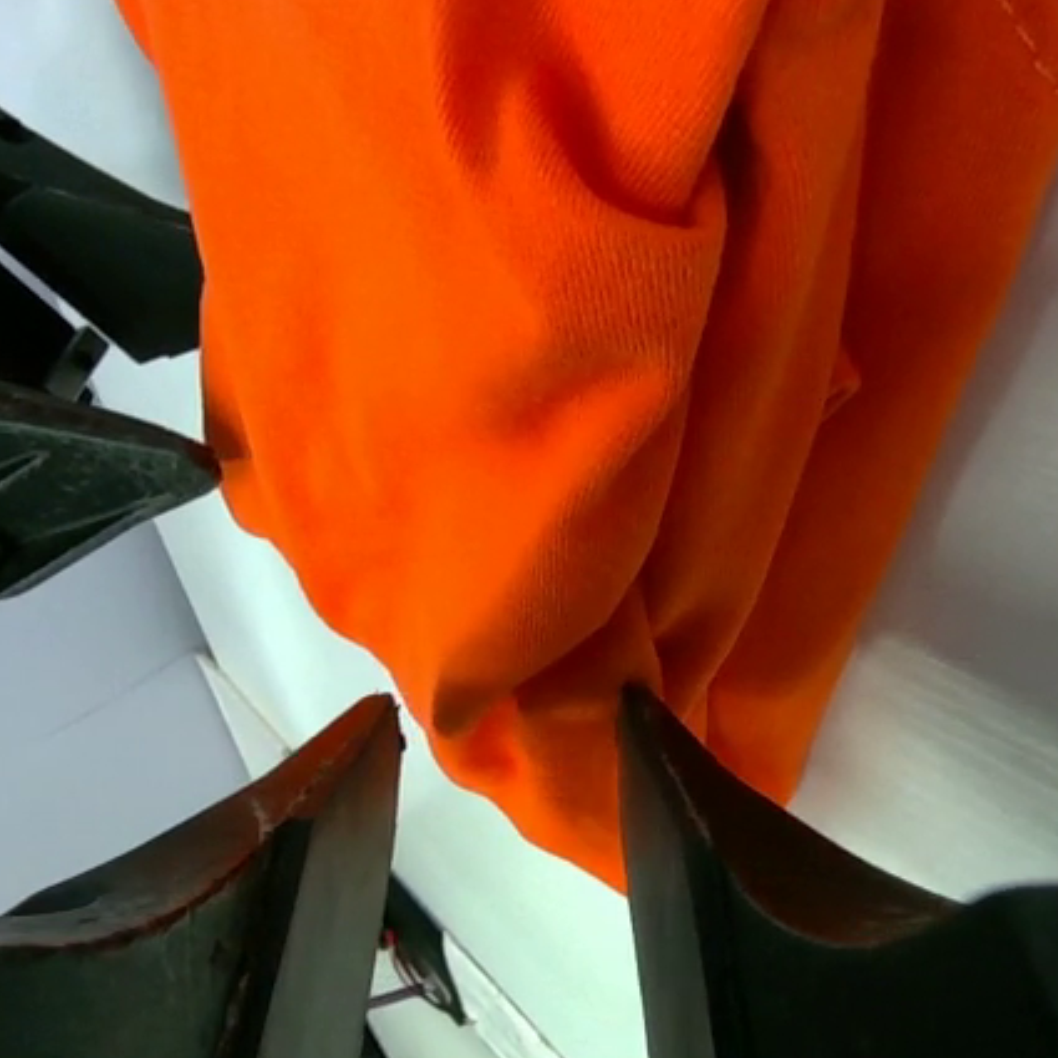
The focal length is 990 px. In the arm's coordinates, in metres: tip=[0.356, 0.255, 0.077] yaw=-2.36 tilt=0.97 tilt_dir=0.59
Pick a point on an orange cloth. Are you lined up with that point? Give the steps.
Orange cloth: pixel (568, 252)
Spot straight below the gripper: (508, 712)
Offset right in the picture ≈ 0.022 m
Offset up in the picture ≈ 0.080 m
Picture right, in the arm's axes = (cos(yaw), sin(yaw)) = (cos(-2.36), sin(-2.36)) = (-0.710, -0.704)
Picture up, in the arm's axes = (-sin(yaw), cos(yaw)) = (0.704, -0.710)
Move = offset right * picture right + offset up * picture up = 0.022 * (-0.710, -0.704) + 0.080 * (0.704, -0.710) = (0.041, -0.072) m
New position = tip + move = (0.356, 0.255) + (0.041, -0.072) = (0.397, 0.183) m
Length of the move = sqrt(0.041^2 + (-0.072)^2) = 0.083 m
Lined up (within 0.02 m)? 0.083 >= 0.02, so no
